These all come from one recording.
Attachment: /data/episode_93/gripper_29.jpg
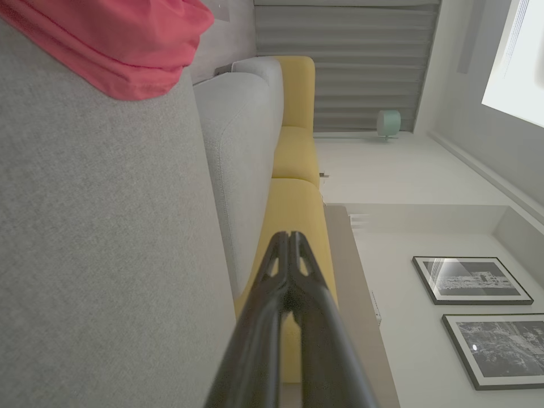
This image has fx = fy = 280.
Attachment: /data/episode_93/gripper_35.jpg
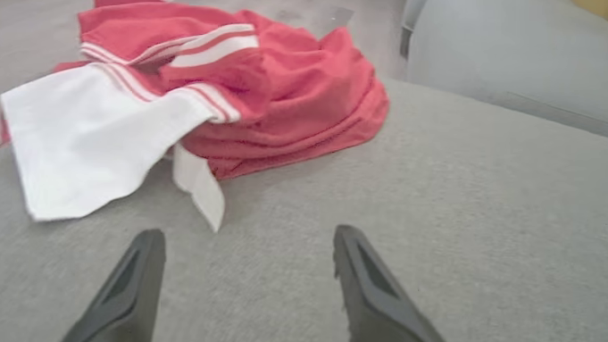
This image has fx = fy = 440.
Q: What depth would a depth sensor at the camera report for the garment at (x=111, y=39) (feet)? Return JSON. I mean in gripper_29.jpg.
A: {"answer_ft": 0.5}
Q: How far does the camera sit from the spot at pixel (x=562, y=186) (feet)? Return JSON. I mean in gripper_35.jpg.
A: {"answer_ft": 1.2}
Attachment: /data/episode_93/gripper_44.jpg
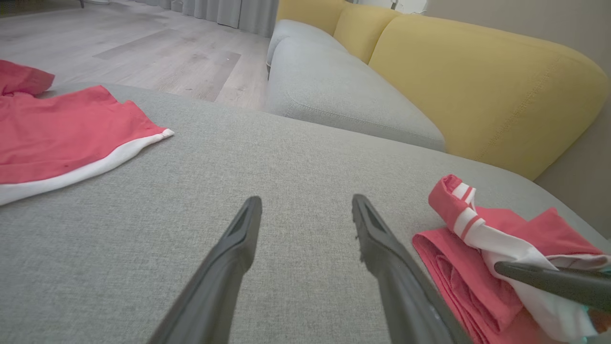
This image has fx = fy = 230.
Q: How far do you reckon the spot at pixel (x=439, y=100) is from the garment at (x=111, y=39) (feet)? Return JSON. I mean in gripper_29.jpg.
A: {"answer_ft": 13.8}
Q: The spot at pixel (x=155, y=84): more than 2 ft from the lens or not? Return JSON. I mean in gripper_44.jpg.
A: {"answer": true}
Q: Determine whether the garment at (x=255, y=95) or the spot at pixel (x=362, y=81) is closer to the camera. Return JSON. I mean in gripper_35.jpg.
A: {"answer": "garment at (x=255, y=95)"}
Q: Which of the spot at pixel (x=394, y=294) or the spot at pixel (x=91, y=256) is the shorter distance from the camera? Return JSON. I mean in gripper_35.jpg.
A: {"answer": "spot at pixel (x=394, y=294)"}
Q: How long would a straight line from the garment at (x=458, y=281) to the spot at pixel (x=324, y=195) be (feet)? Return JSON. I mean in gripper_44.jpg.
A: {"answer_ft": 0.5}
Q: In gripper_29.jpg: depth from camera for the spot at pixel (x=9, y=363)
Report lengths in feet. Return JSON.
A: {"answer_ft": 0.4}
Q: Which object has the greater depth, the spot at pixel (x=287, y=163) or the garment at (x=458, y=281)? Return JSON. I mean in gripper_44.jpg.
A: {"answer": "spot at pixel (x=287, y=163)"}
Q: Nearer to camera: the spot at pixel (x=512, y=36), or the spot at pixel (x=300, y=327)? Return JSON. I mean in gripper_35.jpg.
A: {"answer": "spot at pixel (x=300, y=327)"}
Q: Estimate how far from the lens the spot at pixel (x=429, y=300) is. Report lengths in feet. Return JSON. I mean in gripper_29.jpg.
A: {"answer_ft": 5.6}
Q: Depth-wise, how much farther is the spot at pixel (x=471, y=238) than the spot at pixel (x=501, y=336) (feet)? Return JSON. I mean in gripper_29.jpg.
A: {"answer_ft": 2.6}
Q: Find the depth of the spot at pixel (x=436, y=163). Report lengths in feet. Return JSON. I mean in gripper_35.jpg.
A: {"answer_ft": 1.1}
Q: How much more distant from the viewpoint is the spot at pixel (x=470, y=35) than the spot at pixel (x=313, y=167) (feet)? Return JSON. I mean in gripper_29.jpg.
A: {"answer_ft": 3.3}
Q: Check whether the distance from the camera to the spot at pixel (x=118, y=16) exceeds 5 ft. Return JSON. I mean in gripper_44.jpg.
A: {"answer": true}
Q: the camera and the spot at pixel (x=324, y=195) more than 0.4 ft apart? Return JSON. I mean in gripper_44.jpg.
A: {"answer": true}
